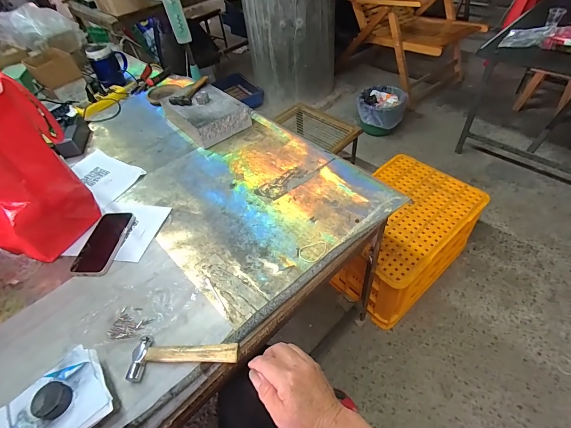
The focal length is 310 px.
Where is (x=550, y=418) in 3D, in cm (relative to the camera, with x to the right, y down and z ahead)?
(66.6, 51.3, 78.0)

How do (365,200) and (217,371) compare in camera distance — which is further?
(365,200)

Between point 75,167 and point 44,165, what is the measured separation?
25.1 centimetres

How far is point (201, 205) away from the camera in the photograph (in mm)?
655

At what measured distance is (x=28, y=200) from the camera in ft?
1.68

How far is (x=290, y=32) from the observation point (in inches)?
55.74

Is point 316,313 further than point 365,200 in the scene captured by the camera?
Yes

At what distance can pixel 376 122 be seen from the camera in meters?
1.47

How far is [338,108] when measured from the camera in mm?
1727

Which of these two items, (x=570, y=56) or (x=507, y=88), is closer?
(x=570, y=56)

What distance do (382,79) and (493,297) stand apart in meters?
1.41

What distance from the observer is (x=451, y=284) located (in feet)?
3.43

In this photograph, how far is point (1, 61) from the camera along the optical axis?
88.4 cm

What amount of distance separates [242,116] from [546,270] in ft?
3.64

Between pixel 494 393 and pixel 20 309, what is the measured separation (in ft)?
3.59

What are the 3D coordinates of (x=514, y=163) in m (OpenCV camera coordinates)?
(1.016, -0.223, 1.379)

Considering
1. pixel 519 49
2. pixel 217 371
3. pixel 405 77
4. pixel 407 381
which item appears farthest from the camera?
pixel 405 77

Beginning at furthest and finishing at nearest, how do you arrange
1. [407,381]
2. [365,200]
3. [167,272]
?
1. [407,381]
2. [365,200]
3. [167,272]

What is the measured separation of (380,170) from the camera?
1.08m

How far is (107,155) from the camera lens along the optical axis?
2.516 feet

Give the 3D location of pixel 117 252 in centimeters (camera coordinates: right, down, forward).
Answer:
(-31.5, 7.2, 58.2)

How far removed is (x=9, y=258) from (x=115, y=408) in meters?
0.37

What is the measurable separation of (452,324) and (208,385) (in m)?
0.83
